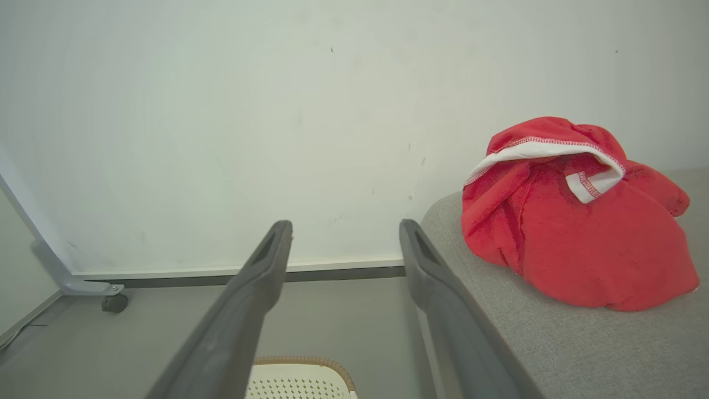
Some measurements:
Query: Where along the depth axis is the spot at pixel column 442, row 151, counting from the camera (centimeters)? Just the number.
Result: 60.3
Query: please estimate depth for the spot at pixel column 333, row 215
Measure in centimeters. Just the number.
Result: 69.6
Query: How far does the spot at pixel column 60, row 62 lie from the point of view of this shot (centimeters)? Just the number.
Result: 54.5
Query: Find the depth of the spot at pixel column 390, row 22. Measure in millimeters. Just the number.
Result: 493
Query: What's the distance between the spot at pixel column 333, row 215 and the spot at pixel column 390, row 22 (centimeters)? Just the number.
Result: 42.8
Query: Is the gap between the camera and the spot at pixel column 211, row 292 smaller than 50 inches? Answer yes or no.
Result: Yes
